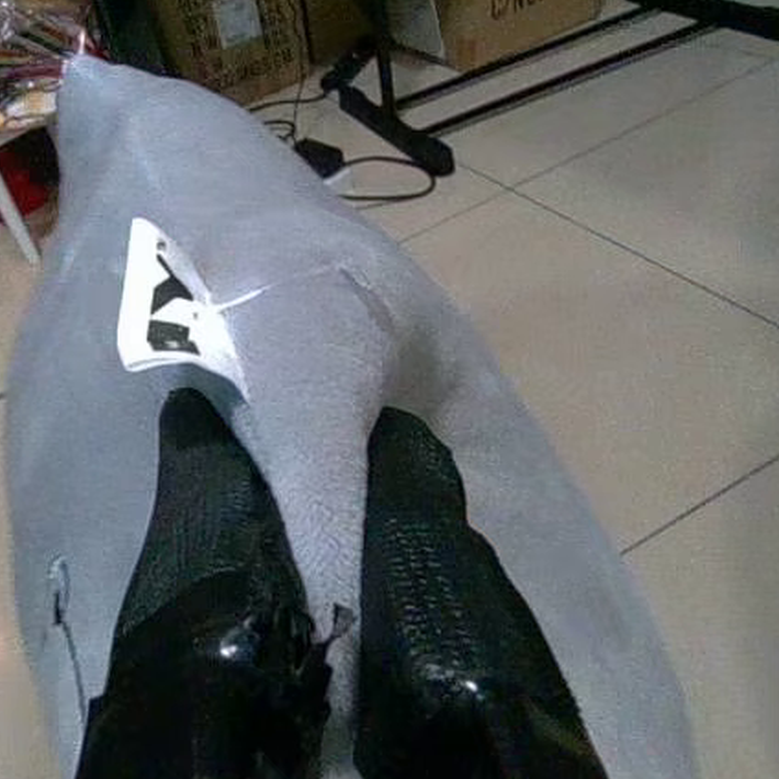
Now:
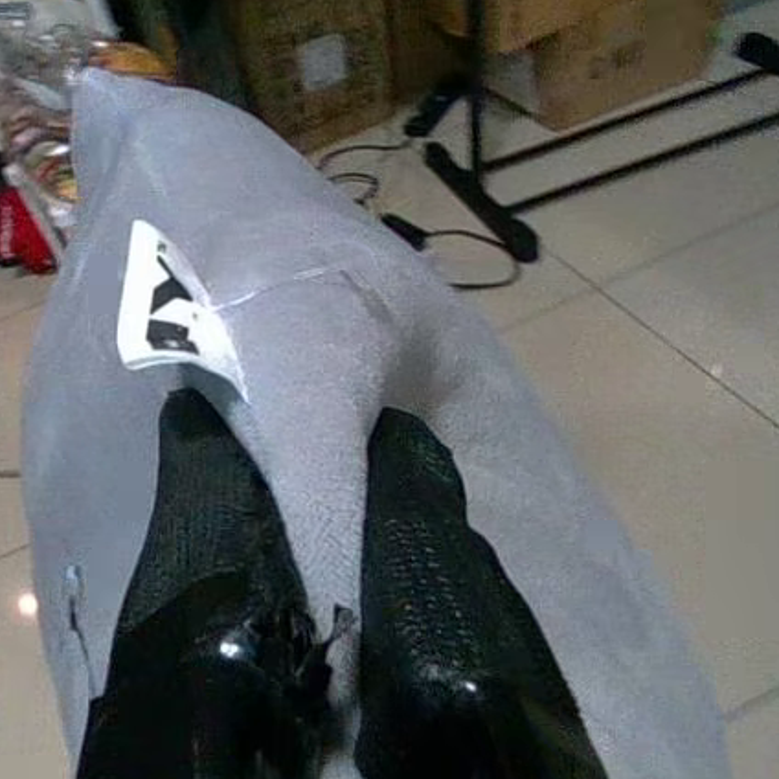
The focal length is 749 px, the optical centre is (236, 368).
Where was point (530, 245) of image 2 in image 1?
[444, 161]
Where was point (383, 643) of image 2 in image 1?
on the gripper
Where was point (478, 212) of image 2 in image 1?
[394, 141]
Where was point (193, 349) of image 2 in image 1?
moved
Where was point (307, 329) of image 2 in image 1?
moved
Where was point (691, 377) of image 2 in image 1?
[604, 251]
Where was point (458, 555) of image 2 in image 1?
on the gripper
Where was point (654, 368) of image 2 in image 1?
[568, 247]
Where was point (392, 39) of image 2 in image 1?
out of view
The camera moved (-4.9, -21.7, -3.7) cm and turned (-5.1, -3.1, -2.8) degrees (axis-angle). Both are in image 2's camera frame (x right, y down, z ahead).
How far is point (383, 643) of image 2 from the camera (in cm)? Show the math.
Same point in image 1: it moves with the camera, so can't triangulate
Depth ≈ 5.9 cm
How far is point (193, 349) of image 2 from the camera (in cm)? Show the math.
Same point in image 1: it moved, so can't triangulate
Depth ≈ 8.0 cm
